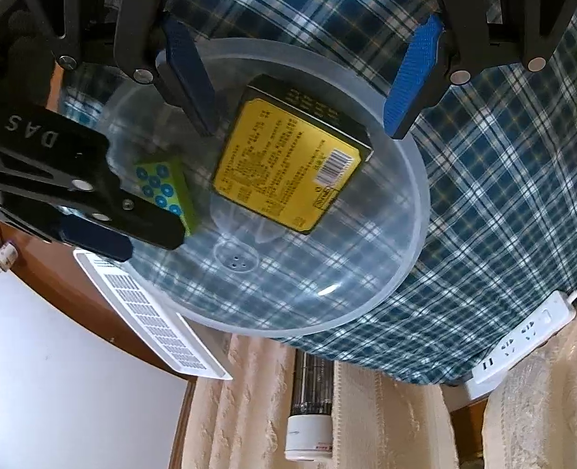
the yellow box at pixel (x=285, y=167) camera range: 0.135 m
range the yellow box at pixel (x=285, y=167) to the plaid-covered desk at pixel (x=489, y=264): 0.211 m
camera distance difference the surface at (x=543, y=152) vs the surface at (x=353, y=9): 0.030 m
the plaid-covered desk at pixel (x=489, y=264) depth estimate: 0.215 m
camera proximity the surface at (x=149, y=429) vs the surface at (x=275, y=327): The surface at (x=275, y=327)
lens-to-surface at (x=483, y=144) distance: 0.148 m
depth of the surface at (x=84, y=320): 1.911 m
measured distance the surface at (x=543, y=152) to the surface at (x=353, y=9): 0.168 m
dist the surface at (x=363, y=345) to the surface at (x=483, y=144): 0.250 m
